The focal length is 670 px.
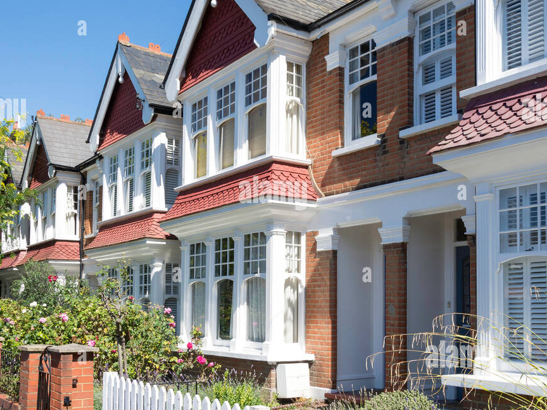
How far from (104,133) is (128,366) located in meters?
11.7

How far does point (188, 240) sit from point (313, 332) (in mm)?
4274

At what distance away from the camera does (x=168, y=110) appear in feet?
56.4

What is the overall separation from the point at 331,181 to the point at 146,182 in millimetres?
7844

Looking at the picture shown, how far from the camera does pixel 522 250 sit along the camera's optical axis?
7468 mm

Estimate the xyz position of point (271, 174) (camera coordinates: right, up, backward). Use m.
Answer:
(-0.04, 0.54, -11.89)

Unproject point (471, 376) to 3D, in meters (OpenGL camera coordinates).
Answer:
(2.23, -1.93, -7.52)

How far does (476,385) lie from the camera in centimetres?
730

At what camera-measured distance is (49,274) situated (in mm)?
20584

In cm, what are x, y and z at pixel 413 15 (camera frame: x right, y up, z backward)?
(215, 292, -1045)

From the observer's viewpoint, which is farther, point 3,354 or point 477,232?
point 3,354

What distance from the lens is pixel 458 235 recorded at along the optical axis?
10712mm

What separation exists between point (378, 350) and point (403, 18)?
5.58 m

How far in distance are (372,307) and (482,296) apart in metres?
4.34

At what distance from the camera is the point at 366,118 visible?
11.5 m

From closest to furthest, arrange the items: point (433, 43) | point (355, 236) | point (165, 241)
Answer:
point (433, 43) → point (355, 236) → point (165, 241)

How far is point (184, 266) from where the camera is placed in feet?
49.1

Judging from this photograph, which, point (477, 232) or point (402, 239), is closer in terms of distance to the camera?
point (477, 232)

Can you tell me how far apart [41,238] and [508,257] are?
22.7 m

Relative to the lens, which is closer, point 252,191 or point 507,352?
point 507,352

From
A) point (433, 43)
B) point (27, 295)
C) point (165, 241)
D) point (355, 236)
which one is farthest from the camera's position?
point (27, 295)

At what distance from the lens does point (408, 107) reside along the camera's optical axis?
10.2 m

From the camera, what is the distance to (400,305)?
33.0ft
